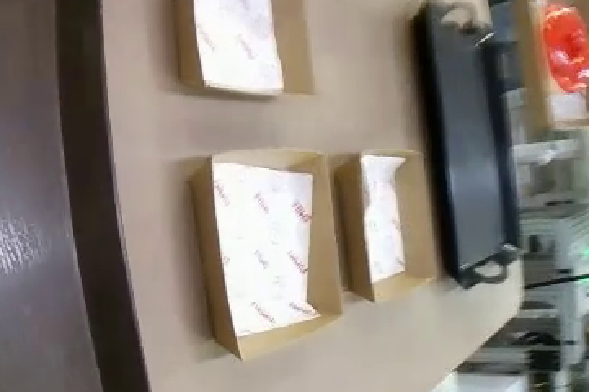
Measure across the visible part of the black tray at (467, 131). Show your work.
True size: about 41.2 cm
Edges: (452, 6), (486, 282)
Size in pixels = sqrt((486 - 452)^2 + (282 - 6)^2) = 278 px
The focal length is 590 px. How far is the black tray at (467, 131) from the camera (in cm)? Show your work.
Distance from the camera = focal length * true size / size in pixels = 590 * 41.2 / 278 = 87.4 cm
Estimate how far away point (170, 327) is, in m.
0.384
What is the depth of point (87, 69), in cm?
30.5
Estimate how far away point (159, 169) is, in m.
0.380
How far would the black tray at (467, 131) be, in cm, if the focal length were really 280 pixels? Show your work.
Distance from the camera = focal length * true size / size in pixels = 280 * 41.2 / 278 = 41.5 cm
